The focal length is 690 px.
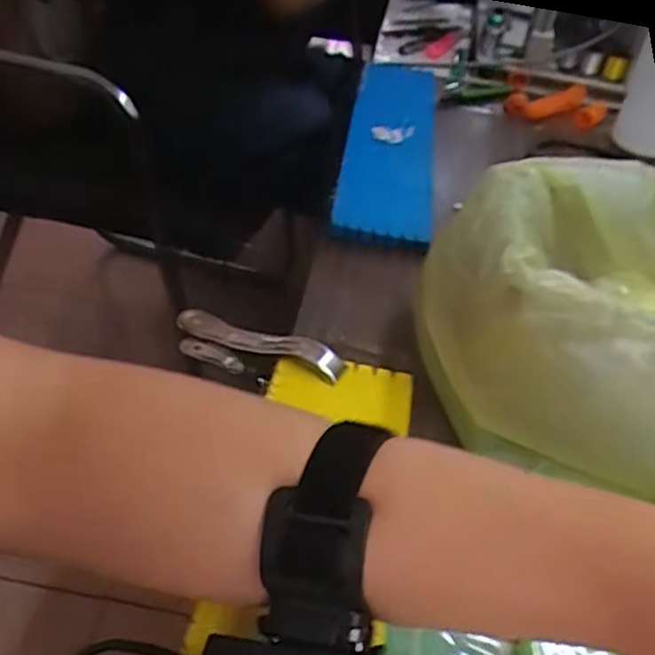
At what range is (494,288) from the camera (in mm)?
340

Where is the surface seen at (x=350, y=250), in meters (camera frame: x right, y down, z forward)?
(0.017, -0.058, 0.522)

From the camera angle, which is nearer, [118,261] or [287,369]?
[287,369]

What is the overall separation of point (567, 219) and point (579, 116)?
0.382 m

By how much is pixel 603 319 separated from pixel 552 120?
47.8cm

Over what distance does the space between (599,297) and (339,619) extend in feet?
0.629

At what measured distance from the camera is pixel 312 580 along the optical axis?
0.231 m

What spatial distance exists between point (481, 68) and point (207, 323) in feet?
1.832

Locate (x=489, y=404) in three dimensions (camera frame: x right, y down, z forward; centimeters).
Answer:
(8.8, 4.2, 37.3)

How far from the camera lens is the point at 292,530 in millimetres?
231

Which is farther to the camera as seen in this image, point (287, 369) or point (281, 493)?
point (287, 369)

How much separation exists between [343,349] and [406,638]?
0.194 m

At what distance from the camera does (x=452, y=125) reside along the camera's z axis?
744 millimetres

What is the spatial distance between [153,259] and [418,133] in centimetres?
108.4

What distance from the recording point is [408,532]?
22.5cm

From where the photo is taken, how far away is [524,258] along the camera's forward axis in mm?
339

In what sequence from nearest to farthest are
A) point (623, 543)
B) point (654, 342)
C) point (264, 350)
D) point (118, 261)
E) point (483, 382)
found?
point (623, 543) → point (654, 342) → point (483, 382) → point (264, 350) → point (118, 261)

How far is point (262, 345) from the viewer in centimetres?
42.7

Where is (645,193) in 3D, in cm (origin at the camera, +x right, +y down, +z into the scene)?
(19.0, -8.0, 40.9)

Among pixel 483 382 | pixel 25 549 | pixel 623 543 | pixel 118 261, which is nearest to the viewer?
pixel 623 543

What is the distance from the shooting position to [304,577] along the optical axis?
0.233m

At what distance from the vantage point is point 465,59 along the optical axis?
0.842 meters

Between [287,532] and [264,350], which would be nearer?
[287,532]
